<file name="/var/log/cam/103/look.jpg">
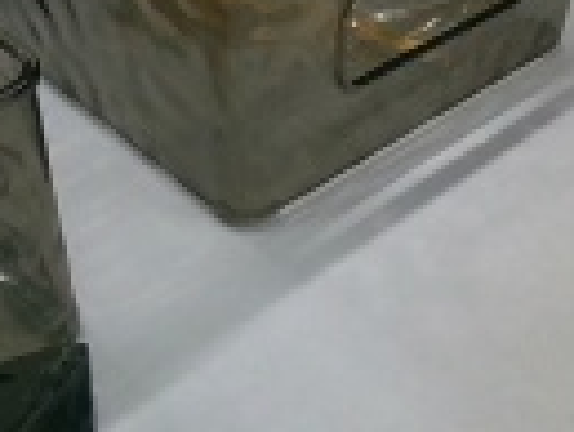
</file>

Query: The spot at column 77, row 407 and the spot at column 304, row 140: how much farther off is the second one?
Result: How much farther the spot at column 304, row 140 is than the spot at column 77, row 407 from the camera: 17.5 cm.
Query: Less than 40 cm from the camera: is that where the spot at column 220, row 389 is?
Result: Yes
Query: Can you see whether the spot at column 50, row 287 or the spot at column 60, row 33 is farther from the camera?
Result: Measured from the camera, the farther of the spot at column 50, row 287 and the spot at column 60, row 33 is the spot at column 60, row 33.
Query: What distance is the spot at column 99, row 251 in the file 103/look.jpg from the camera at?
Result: In camera coordinates, the spot at column 99, row 251 in the file 103/look.jpg has a depth of 26.6 cm.
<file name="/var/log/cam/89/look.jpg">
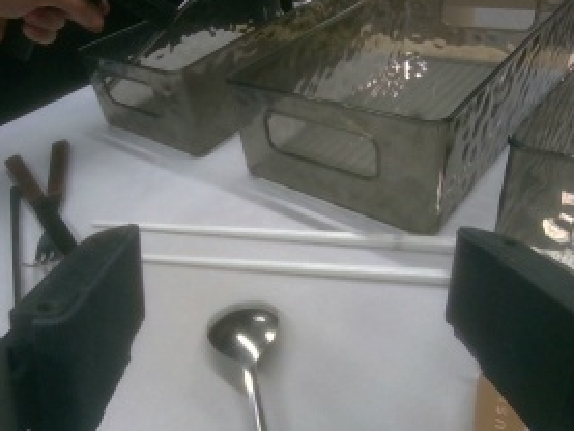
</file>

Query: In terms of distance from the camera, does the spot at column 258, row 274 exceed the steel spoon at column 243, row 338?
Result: Yes
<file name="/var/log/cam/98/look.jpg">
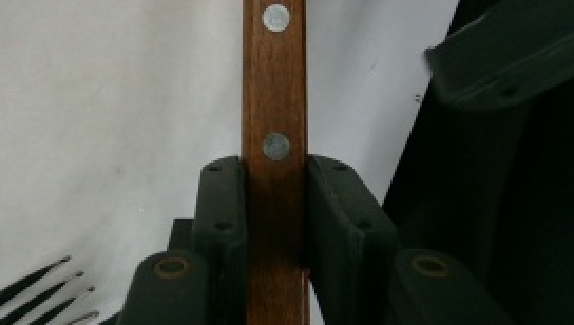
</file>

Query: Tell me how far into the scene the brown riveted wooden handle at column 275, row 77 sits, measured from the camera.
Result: The z-distance from the camera to the brown riveted wooden handle at column 275, row 77 is 8.7 cm.
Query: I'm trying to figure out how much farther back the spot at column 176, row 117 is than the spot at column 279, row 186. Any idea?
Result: Relative to the spot at column 279, row 186, the spot at column 176, row 117 is further back by 5.6 cm.
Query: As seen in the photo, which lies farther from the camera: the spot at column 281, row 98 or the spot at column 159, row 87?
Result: From the camera's viewpoint, the farther of the spot at column 281, row 98 and the spot at column 159, row 87 is the spot at column 159, row 87.
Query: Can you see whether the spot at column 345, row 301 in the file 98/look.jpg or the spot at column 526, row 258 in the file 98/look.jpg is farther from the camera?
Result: Measured from the camera, the farther of the spot at column 345, row 301 in the file 98/look.jpg and the spot at column 526, row 258 in the file 98/look.jpg is the spot at column 526, row 258 in the file 98/look.jpg.
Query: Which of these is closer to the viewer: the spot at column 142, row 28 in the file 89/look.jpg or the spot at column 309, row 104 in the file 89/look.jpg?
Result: Of the spot at column 142, row 28 in the file 89/look.jpg and the spot at column 309, row 104 in the file 89/look.jpg, nearest the camera position is the spot at column 309, row 104 in the file 89/look.jpg.
